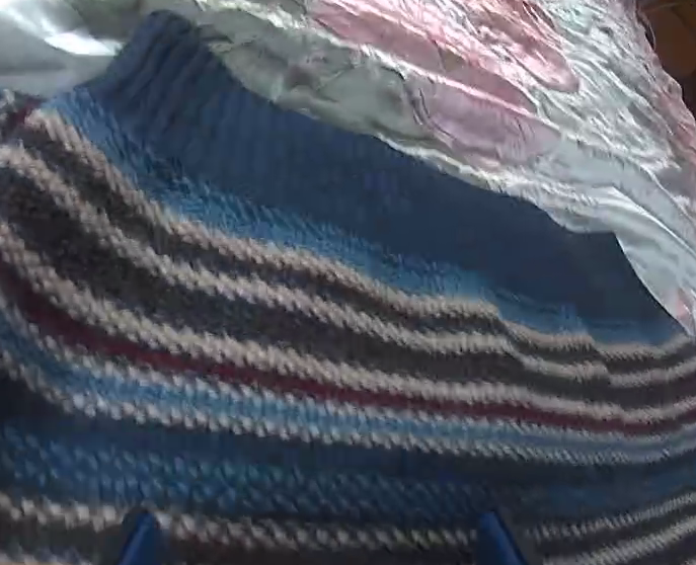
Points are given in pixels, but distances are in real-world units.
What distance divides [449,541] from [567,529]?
72mm

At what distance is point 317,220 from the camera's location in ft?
0.808

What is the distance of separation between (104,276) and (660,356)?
0.353m

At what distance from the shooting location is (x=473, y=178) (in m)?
0.382

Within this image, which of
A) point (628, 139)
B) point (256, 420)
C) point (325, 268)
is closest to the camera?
point (256, 420)

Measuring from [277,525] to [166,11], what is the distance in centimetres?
21.7

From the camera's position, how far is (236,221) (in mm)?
222

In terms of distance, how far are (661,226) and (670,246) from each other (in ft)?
0.068

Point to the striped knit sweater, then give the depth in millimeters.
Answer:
(277, 351), 200 millimeters

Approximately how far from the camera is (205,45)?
26.3cm

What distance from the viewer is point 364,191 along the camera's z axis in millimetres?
278

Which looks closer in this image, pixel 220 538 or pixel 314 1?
pixel 220 538

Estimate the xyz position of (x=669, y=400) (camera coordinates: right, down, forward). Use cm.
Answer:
(21.0, 7.0, 36.2)

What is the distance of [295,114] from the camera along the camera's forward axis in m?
0.285

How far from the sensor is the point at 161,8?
249 millimetres

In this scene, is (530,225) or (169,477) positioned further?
(530,225)

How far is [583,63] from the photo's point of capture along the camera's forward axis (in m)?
0.634

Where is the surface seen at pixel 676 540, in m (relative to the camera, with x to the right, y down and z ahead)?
(0.188, 0.138, 0.294)
